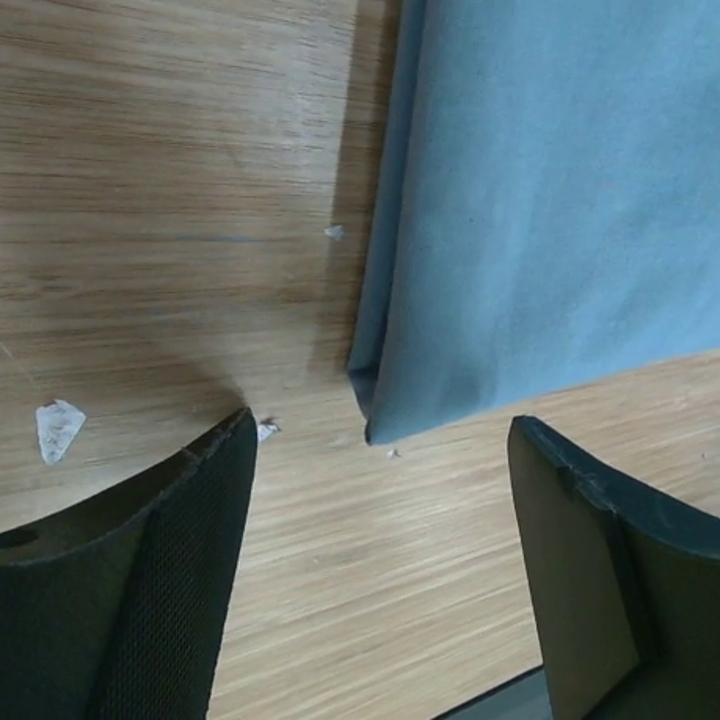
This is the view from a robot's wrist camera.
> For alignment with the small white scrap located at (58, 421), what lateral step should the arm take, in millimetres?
66 millimetres left
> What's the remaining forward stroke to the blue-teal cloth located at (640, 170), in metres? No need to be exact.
0.05 metres
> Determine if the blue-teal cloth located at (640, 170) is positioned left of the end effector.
no
